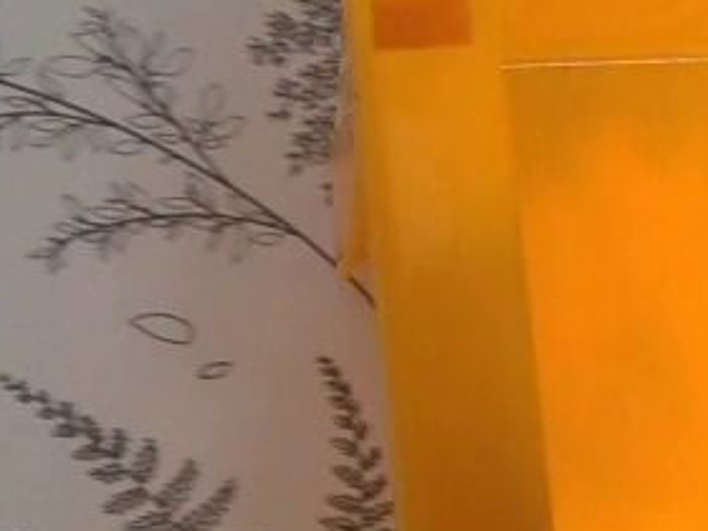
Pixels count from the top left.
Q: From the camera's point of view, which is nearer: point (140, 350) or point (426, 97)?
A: point (426, 97)
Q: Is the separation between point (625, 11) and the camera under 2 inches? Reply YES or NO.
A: NO
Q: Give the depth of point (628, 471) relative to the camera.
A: approx. 5.3 inches
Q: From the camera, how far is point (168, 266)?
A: approx. 5.7 inches
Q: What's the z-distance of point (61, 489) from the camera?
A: approx. 5.5 inches
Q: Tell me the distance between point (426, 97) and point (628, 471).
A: approx. 3.4 inches
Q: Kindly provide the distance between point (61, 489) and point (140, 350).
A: approx. 0.9 inches
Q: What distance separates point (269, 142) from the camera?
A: approx. 5.9 inches
